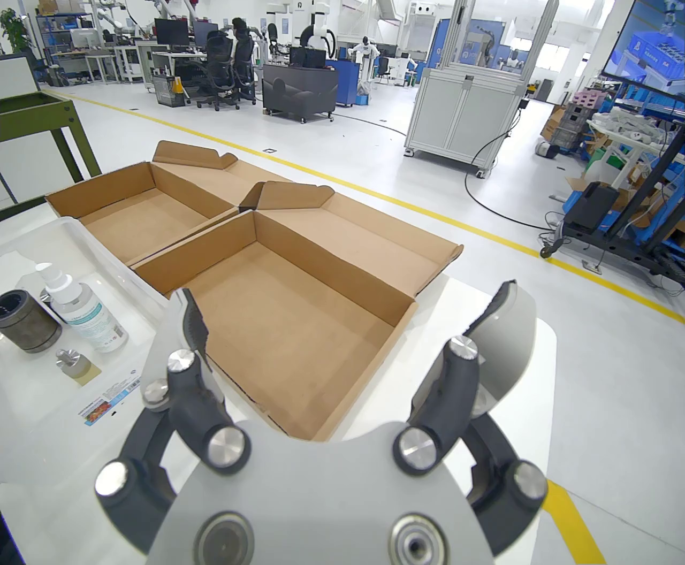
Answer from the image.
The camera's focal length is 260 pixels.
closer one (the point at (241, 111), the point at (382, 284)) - the point at (382, 284)
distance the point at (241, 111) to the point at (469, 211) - 11.3 feet
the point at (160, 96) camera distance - 11.6 feet
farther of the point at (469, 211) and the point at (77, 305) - the point at (469, 211)
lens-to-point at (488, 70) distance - 7.0 feet
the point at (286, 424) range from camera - 0.9 feet
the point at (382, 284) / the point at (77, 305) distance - 1.2 feet
